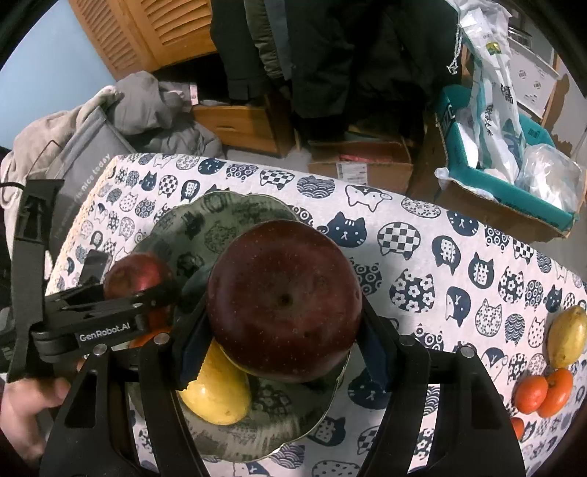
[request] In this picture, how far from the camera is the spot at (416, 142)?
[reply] Roughly 48.6 cm.
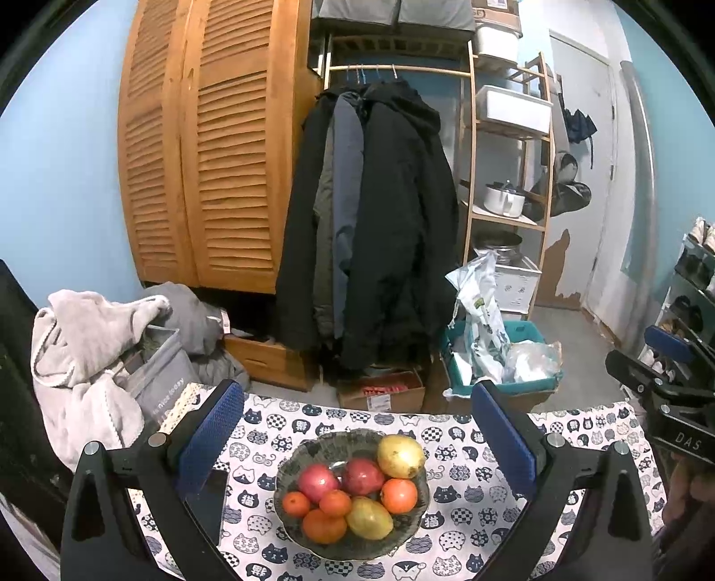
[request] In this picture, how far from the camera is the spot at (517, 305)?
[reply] Roughly 83.8 cm.
